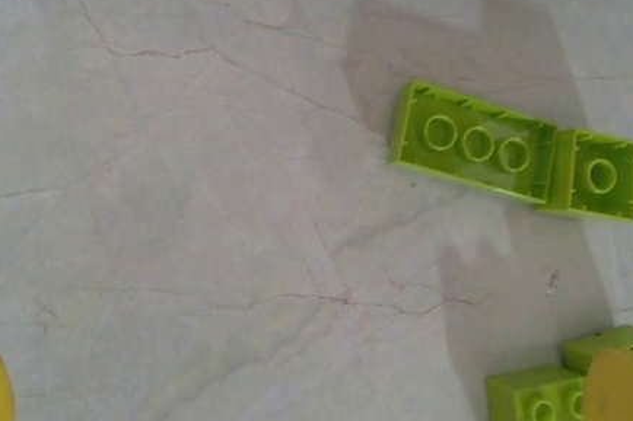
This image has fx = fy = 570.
**Question:** Tapping the square green brick located at (x=597, y=165) on its right side as the camera sees it: will that move the square green brick located at (x=597, y=165) away from the long lime green brick located at (x=454, y=136)?
**Answer:** No.

**Question:** With the camera turned upside down around its lens axis, which side of the square green brick located at (x=597, y=165) would the long lime green brick located at (x=454, y=136) be on, left or right?
**Answer:** Right.

